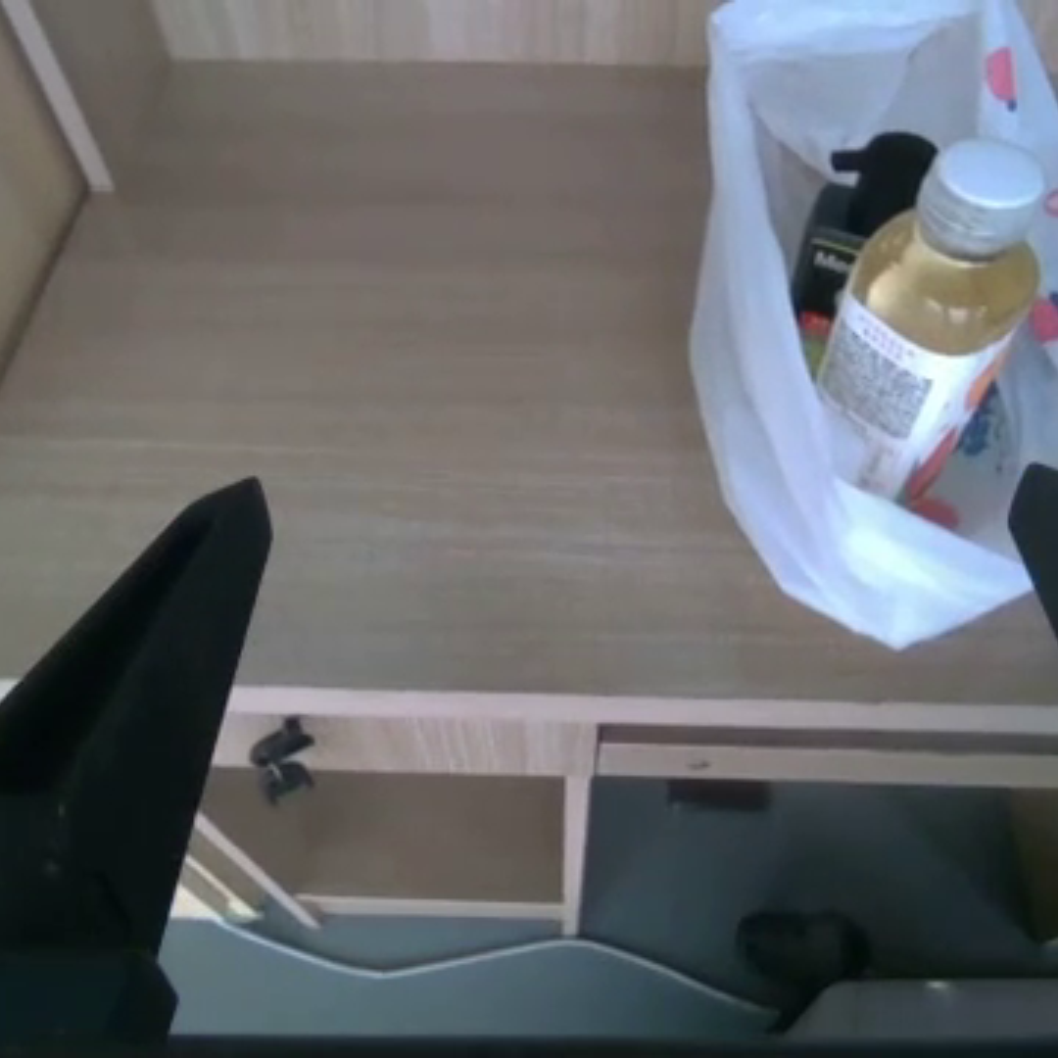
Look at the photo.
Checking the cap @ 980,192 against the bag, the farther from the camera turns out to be the bag.
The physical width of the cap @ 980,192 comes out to 3.8cm.
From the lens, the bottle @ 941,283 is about 34.5cm away.
